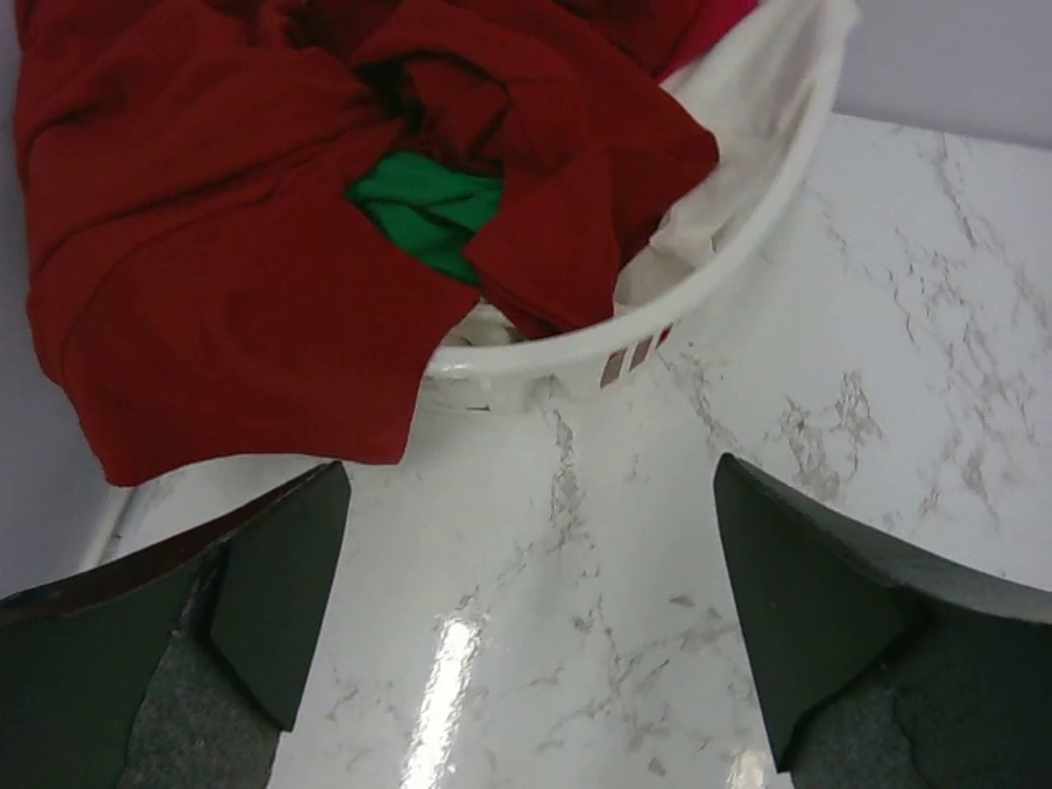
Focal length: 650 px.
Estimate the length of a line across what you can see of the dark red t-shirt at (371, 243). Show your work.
True size ≈ 29.6 cm
Endpoints: (28, 243), (645, 243)
Size in the image = 645 − 28 = 617 px
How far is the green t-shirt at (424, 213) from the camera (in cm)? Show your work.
True size ≈ 6.8 cm
Endpoints: (347, 191), (478, 230)
Size in the image = √((478 − 347)² + (230 − 191)²) = 137 px
Distance = focal length × true size / size in the image = 650 × 6.8 / 137 = 32.3 cm
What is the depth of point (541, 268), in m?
0.310
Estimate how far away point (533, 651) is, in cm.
38.1
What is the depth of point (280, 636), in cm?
10.9
